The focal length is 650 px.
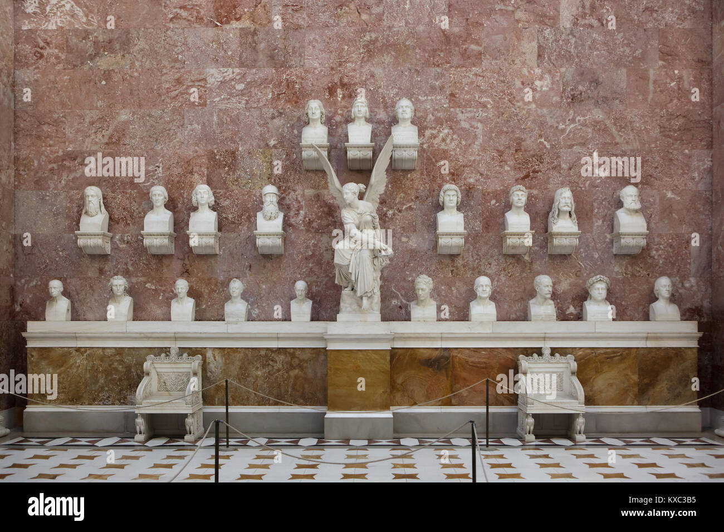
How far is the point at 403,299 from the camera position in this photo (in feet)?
29.8

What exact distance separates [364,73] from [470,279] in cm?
330

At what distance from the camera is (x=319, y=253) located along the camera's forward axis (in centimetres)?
914

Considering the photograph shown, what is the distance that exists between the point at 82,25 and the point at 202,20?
1.71 metres

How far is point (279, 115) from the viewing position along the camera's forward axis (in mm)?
9195

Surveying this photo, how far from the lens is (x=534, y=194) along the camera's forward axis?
30.0 ft

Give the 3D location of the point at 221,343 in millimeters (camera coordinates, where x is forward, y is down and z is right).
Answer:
(8648, 1034, -1885)

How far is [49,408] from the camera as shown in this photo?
862cm

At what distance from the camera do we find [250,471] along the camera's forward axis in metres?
6.59

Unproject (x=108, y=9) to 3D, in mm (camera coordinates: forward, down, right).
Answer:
(9227, -3668, -3628)

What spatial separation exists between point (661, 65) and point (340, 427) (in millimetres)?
6756

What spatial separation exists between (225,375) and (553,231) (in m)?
4.87

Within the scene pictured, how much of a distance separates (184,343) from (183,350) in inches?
4.1

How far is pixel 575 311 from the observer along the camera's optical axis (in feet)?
29.8

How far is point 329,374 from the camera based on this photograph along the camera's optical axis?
8227 mm

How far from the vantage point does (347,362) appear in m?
8.23

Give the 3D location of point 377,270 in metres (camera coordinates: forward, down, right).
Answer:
(8.38, 0.06, 0.21)

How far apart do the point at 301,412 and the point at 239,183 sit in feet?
10.9
